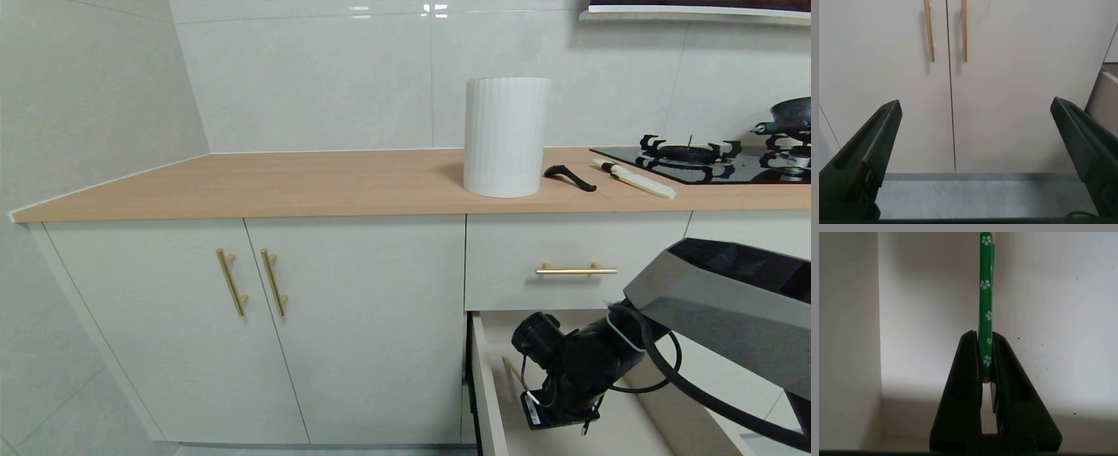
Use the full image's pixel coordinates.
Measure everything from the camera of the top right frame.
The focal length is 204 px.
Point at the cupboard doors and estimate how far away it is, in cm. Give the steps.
Location: (1013, 74)
Edges: (951, 86), (1092, 86)
Size in pixels = 1092 − 951 = 141 px
Actual size ≈ 39.7 cm
Depth = focal length × actual size / size in pixels = 204 × 39.7 / 141 = 57.4 cm
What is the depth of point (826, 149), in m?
0.671
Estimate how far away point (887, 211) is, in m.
0.758
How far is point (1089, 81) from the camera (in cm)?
56.3
